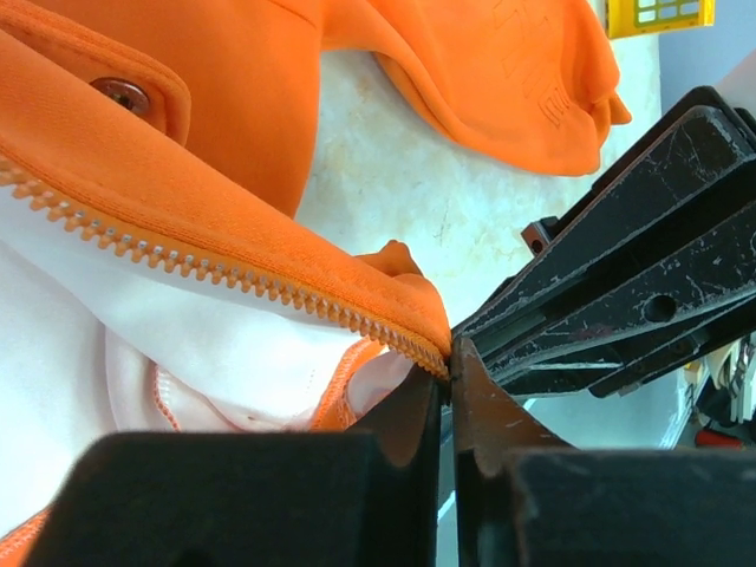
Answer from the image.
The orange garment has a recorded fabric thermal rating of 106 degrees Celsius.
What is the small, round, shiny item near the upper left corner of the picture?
It is a metallic snap or button on the orange garment.
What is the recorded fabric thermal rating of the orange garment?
106 degrees Celsius
What's the spacing between the jaw tips and the orange zipper teeth at pixel 295,295?
2.0 inches
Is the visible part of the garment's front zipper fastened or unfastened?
The visible part of the zipper is unfastened.
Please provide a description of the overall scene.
An orange garment with a white lining lies on a pale, mottled surface, and dark gripper jaws are at its zipped edge. A worn black mechanical arm extends in from the right. Part of a yellow plastic item with a grid of openings is visible at the top right, and assorted clutter appears at the right edge.
